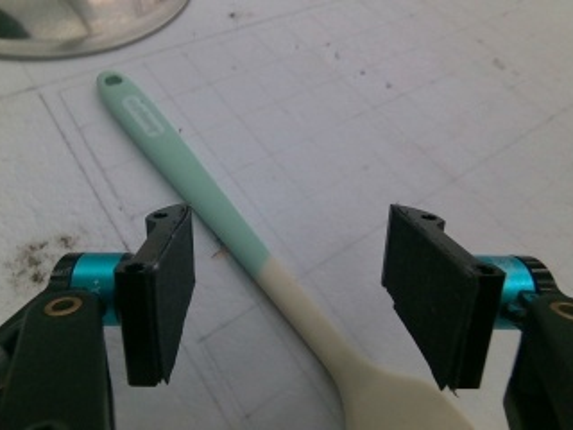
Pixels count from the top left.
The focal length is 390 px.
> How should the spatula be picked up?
Close the jaws gently around its handle, then lift it straight up.
> I want the depth gap: how far behind the point at (147, 257) is the point at (344, 283) in millimetres? A rough figure will do.
The gap is 61 mm.
> Can you see whether the point at (570, 194) or the spatula near (231, 226) is farther from the camera?
I think the point at (570, 194).
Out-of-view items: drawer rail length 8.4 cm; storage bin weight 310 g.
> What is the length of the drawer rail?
8.4 cm
> So how far away from us is the point at (552, 316) in this picture in millimetres? A rough figure will do.
Estimated at 66 mm.
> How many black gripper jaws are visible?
There are two black gripper jaws.
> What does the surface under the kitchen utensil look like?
It is a white, flat surface with faint lines and some dark smudges.
> Compute the depth of the point at (296, 389) in camera coordinates. In millimetres, please. A rough figure will do.
Approximately 111 mm.
